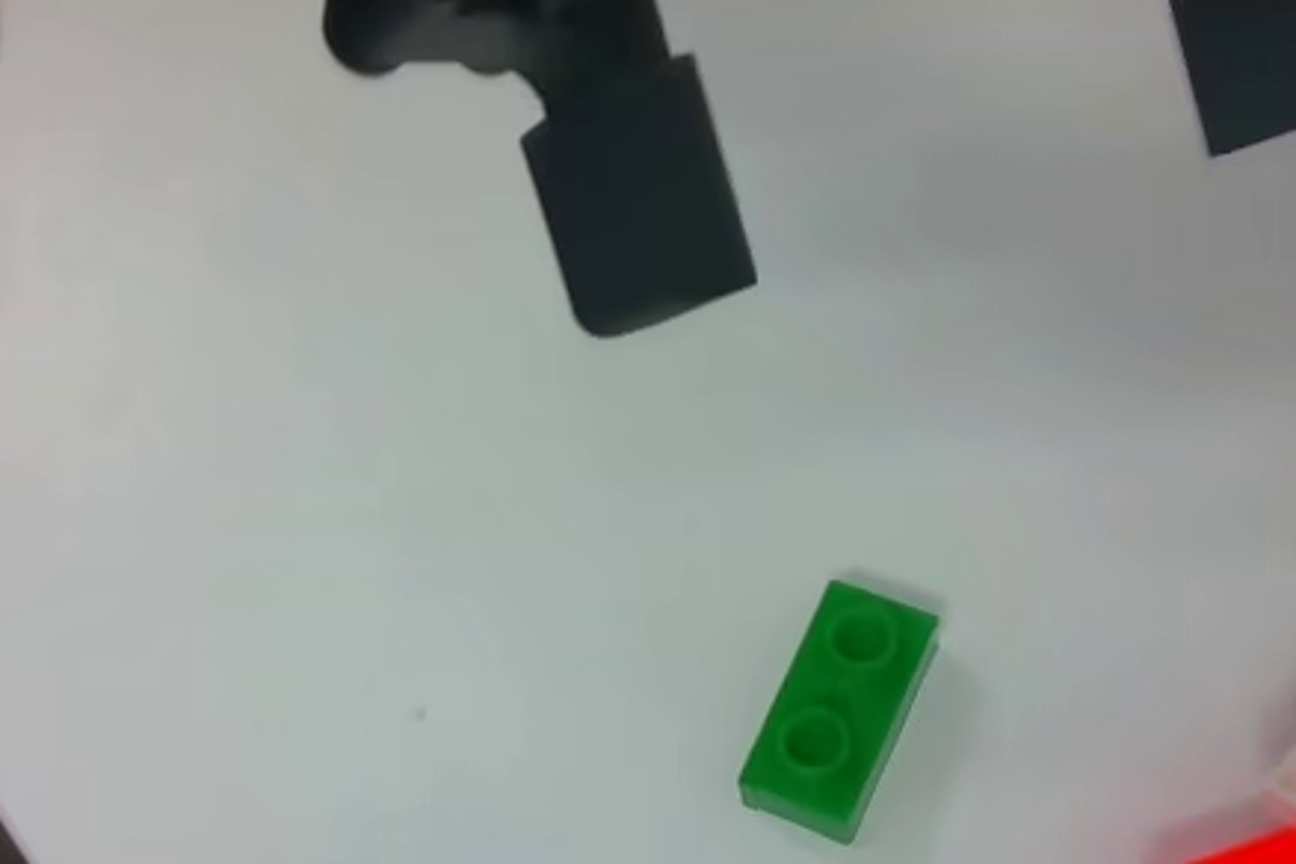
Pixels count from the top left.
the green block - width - 16 mm
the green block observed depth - 233 mm
